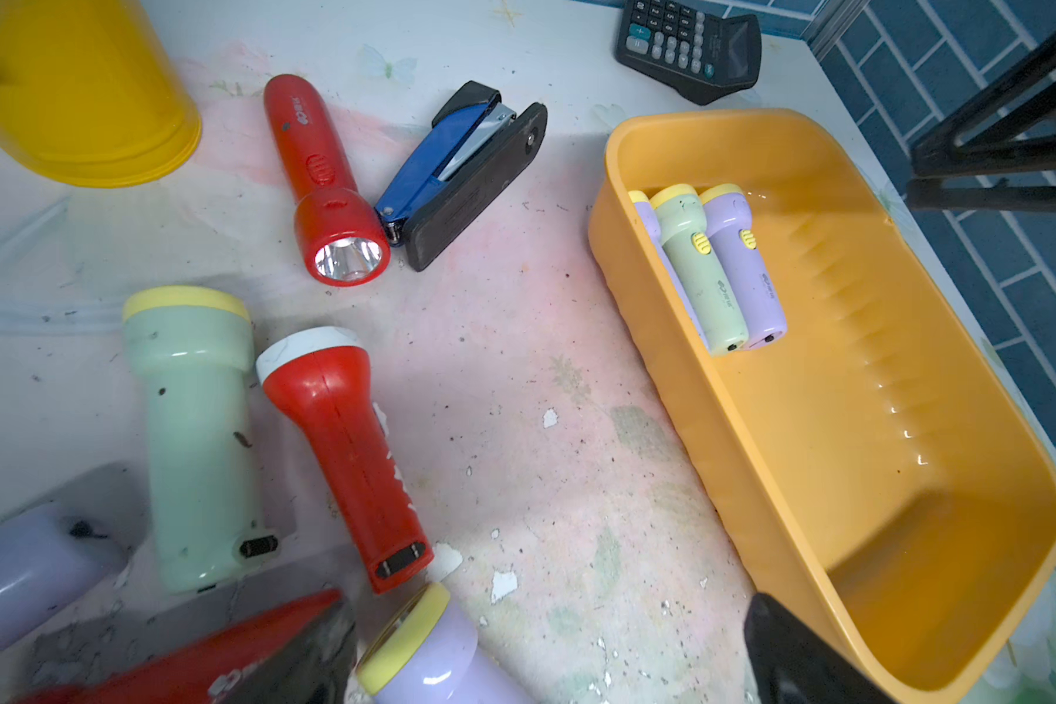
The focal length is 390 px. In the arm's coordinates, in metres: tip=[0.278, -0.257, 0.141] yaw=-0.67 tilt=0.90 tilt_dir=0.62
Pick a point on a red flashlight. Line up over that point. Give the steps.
Red flashlight: at (342, 240)
Going straight down, the gripper lands at: (470, 572)
Error right in the picture ≈ -0.085 m
Error up in the picture ≈ 0.155 m
Picture right, in the arm's axes = (cos(yaw), sin(yaw)) = (cos(-0.67), sin(-0.67)) = (0.784, -0.621)
Picture up, in the arm's axes = (-sin(yaw), cos(yaw)) = (0.621, 0.784)
Move = error right × picture right + error up × picture up = -0.085 × (0.784, -0.621) + 0.155 × (0.621, 0.784) = (0.030, 0.174) m
Target = tip + move = (0.278, -0.257) + (0.030, 0.174) = (0.308, -0.083) m
Distance to move = √(0.030² + 0.174²) = 0.177 m
Lined up before the move (within 0.02 m)? 0.177 ≥ 0.02, so no
